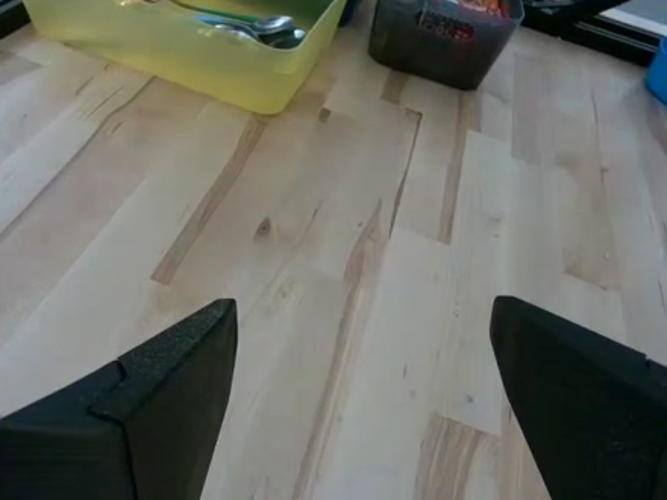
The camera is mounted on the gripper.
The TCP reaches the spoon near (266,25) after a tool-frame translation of 3 in to the left, 3 in up and 16 in forward.
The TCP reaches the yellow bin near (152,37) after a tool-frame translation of 6 in to the left, 3 in up and 13 in forward.
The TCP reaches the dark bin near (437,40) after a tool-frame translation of 4 in to the right, 3 in up and 16 in forward.
